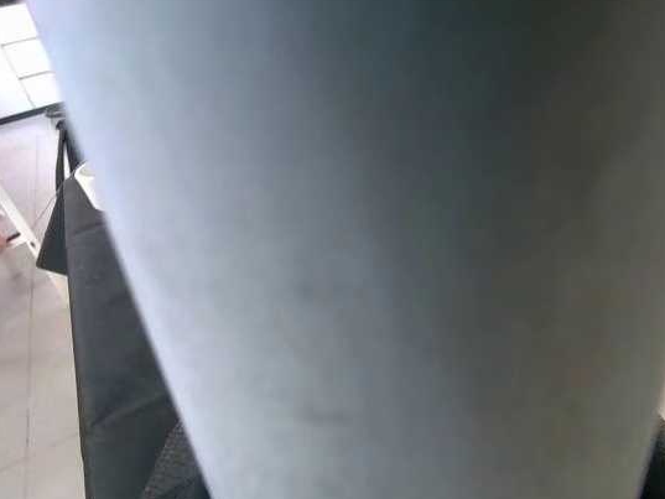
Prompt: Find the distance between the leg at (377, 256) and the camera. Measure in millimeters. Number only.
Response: 46

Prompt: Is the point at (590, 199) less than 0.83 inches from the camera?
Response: no

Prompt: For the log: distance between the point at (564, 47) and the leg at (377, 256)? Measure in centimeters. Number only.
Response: 2.3

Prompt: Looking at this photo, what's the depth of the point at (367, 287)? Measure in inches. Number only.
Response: 1.8

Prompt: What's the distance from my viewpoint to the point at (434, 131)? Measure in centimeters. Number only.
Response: 4.2

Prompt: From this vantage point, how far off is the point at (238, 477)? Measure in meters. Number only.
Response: 0.061

